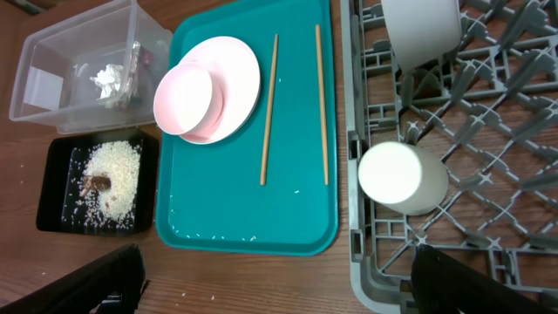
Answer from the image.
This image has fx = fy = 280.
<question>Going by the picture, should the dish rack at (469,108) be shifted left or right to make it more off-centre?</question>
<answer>Right</answer>
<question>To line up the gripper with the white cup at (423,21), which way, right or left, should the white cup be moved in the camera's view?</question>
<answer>Left</answer>
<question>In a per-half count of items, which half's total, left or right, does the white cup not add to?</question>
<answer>Left</answer>
